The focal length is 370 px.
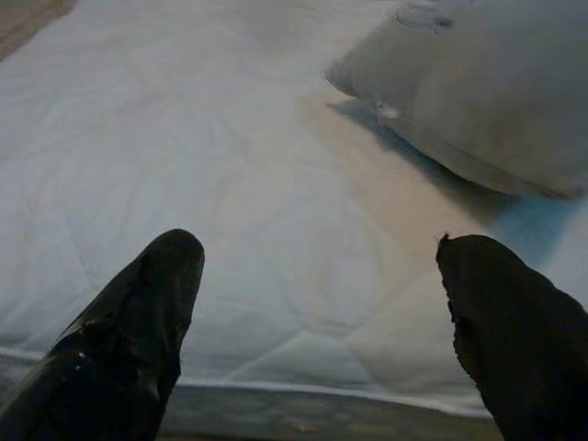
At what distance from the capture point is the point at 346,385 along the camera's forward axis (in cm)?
32.8

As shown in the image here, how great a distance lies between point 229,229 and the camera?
0.347m

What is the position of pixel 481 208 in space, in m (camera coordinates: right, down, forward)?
(0.173, -0.011, 0.336)

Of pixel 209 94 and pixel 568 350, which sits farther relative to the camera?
pixel 209 94

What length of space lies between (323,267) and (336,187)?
8.5cm

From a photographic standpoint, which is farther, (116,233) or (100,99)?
(100,99)

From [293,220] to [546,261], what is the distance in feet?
0.703

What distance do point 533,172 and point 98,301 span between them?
0.274m

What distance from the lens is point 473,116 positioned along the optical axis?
28.3 cm

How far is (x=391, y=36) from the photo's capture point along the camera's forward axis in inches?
13.97

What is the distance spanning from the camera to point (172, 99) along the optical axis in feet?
1.577

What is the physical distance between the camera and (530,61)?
264 mm

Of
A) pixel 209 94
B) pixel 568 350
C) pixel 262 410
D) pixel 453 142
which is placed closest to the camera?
pixel 568 350

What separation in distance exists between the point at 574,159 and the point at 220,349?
0.973 ft

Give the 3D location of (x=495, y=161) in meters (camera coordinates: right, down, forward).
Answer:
(0.151, -0.043, 0.273)

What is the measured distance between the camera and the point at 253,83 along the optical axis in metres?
0.497

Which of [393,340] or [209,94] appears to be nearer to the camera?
[393,340]

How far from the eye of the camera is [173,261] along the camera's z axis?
0.283 ft

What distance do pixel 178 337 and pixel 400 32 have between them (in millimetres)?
358

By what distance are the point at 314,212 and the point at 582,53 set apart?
9.05 inches

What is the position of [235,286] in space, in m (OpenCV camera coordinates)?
(-0.047, 0.057, 0.324)

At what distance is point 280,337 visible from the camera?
316 mm

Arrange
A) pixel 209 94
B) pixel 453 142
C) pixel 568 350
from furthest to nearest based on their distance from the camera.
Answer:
1. pixel 209 94
2. pixel 453 142
3. pixel 568 350
